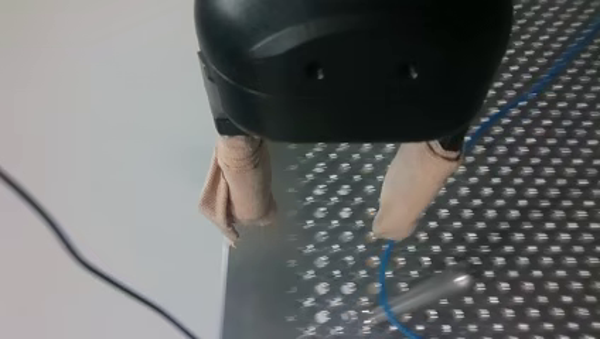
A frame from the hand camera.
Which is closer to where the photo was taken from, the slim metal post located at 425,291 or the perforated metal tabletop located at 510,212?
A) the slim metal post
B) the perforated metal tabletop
A) the slim metal post
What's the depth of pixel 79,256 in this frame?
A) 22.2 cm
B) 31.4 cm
B) 31.4 cm
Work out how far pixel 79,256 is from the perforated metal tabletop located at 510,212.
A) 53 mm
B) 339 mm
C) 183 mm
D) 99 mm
B) 339 mm
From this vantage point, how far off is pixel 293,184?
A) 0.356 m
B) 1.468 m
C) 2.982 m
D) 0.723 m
A) 0.356 m
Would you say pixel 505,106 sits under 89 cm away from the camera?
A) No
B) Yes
B) Yes
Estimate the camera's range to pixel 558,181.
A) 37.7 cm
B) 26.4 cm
A) 37.7 cm
